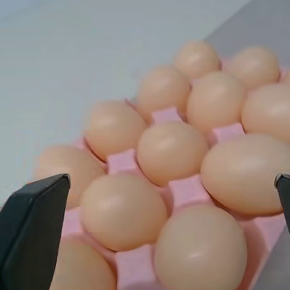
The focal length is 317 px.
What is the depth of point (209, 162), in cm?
15.5
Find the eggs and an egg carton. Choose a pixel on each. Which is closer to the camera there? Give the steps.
Eggs: at (196, 252), depth: about 12.6 cm
Egg carton: at (174, 192), depth: about 16.1 cm
Compare the depths: 12.6 < 16.1
Closer: eggs
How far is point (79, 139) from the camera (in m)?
0.208
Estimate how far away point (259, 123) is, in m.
0.174
